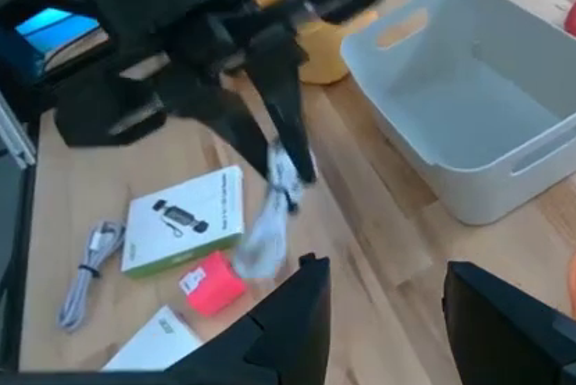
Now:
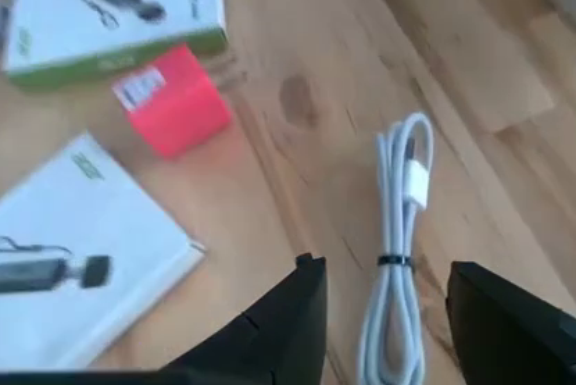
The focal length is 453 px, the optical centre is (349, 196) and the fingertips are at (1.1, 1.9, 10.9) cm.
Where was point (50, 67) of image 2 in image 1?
[146, 265]
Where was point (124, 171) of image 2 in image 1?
[185, 327]
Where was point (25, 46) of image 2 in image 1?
[133, 253]
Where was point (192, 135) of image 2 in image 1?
[222, 302]
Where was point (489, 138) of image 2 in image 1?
[393, 289]
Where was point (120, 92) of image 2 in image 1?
[182, 283]
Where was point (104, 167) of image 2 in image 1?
[175, 326]
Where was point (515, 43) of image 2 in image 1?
[412, 224]
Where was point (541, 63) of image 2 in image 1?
[426, 236]
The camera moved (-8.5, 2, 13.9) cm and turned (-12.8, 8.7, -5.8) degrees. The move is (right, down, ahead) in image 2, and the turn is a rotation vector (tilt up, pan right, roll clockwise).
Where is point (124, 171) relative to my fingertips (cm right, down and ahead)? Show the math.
Match in image 1: (185, 327)
Lens distortion: small
With the camera's turn undone = (185, 327) rotated by (12.8, -8.7, 5.8) degrees = (102, 207)
Shift in y = 207 - 171 = 36 px
Pixels from centre = 207 - 196 = 11 px
Depth = (focal length × move down - pixels from centre × move ahead) / shift = (453 × 2 - 11 × 13.9) / 36 = (906 - 152.9) / 36 = 753.1 / 36 = 20.9 cm
Right of the camera = (x - centre x) × depth / focal length = (124 - 349) × 20.9 / 453 = -10.4 cm
Down from the camera = (y - centre y) × depth / focal length = (171 - 196) × 20.9 / 453 = -1.2 cm
Offset = (right, down, depth) - fingertips = (-10.4, -1.2, 20.9) - (1.1, 1.9, 10.9) = (-11.5, -3.1, 10.0) cm
Would the fingertips close on that exact spot? no
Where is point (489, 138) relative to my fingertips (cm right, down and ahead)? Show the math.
Match in image 1: (393, 289)
Lens distortion: small
With the camera's turn undone = (393, 289) rotated by (12.8, -8.7, 5.8) degrees = (319, 187)
Shift in x = 319 - 489 = -170 px
Pixels from centre = 319 - 349 = -30 px
Depth = (focal length × move right - pixels from centre × move ahead) / shift = (453 × (-8.5) - (-30) × 13.9) / (-170) = (-3850.5 - (-417)) / (-170) = -3433.5 / (-170) = 20.2 cm
Right of the camera = (x - centre x) × depth / focal length = (489 - 349) × 20.2 / 453 = 6.2 cm
Down from the camera = (y - centre y) × depth / focal length = (138 - 196) × 20.2 / 453 = -2.6 cm
Offset = (right, down, depth) - fingertips = (6.2, -2.6, 20.2) - (1.1, 1.9, 10.9) = (5.1, -4.5, 9.3) cm
Would the fingertips close on that exact spot? no
